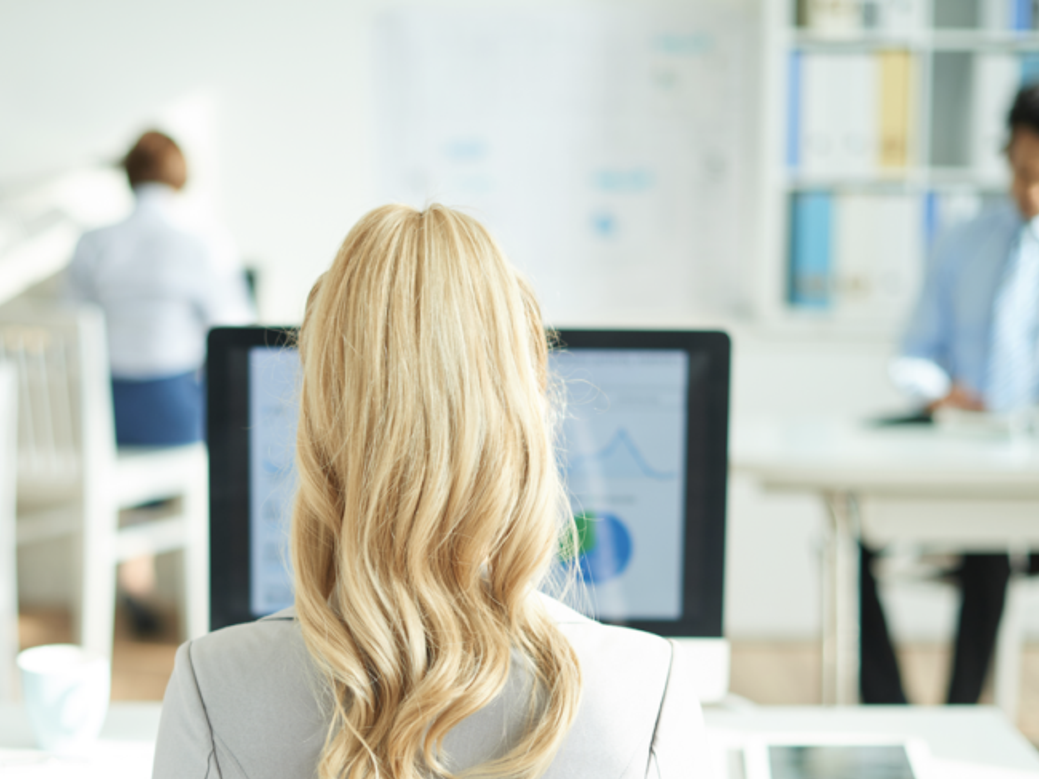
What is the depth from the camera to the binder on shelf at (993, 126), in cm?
360.4
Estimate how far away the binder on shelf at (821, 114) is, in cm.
361.3
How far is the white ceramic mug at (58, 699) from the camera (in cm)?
131.0
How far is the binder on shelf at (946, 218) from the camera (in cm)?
367.2
